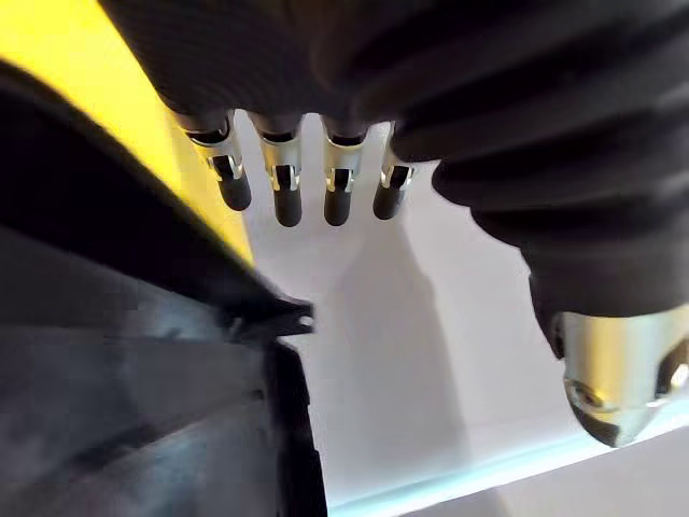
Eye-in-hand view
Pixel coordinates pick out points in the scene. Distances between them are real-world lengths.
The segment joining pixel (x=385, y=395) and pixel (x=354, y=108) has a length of 623 millimeters.
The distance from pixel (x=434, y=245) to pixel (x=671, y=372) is 599 millimeters.
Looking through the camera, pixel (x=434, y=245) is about 692 millimeters away.
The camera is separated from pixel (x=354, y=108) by 68 millimeters.
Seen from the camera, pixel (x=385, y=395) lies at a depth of 624 millimeters.
